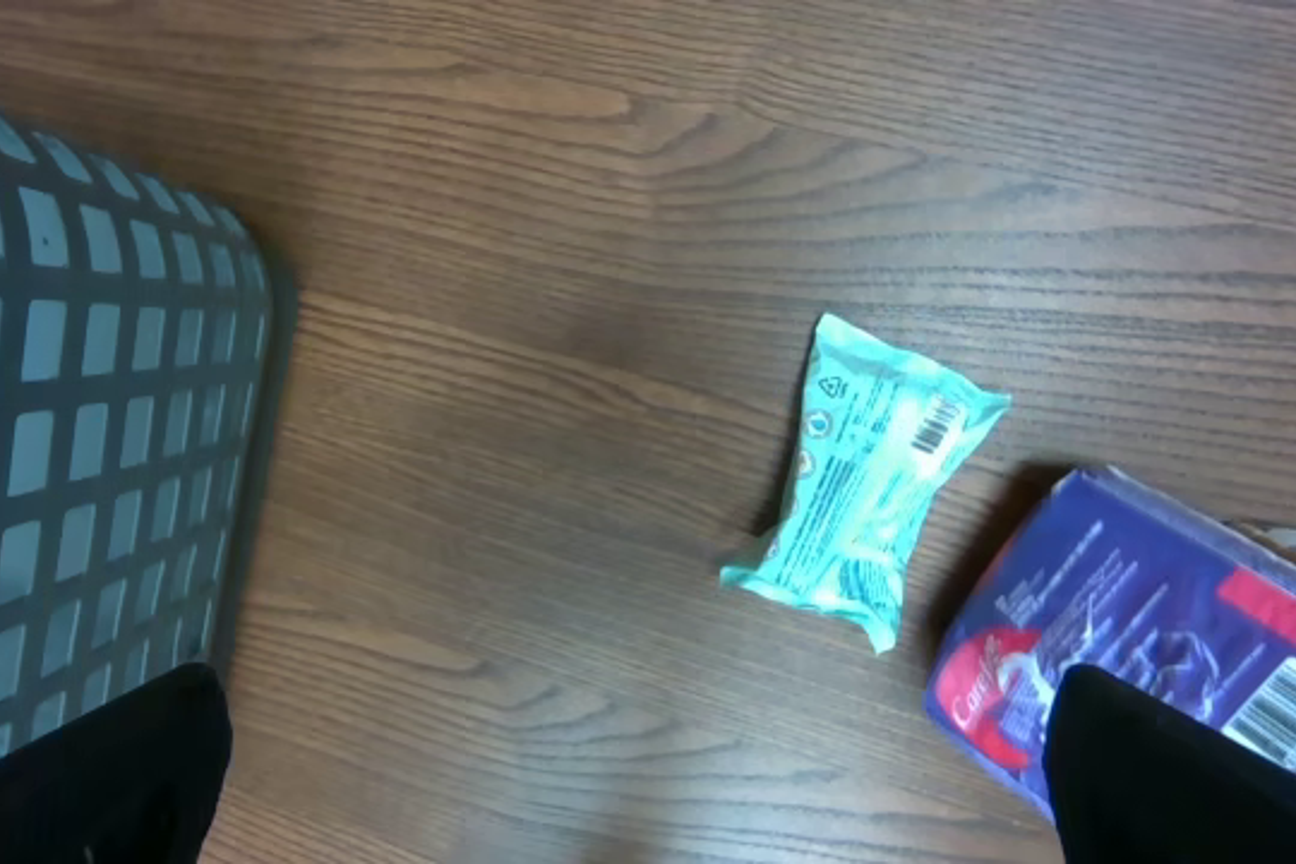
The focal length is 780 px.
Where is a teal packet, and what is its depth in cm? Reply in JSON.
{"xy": [898, 418], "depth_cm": 32.7}
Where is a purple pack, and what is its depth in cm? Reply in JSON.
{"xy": [1129, 589], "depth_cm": 26.0}
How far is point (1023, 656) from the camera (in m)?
0.282
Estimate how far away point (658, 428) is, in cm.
37.1
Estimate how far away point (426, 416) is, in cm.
39.2
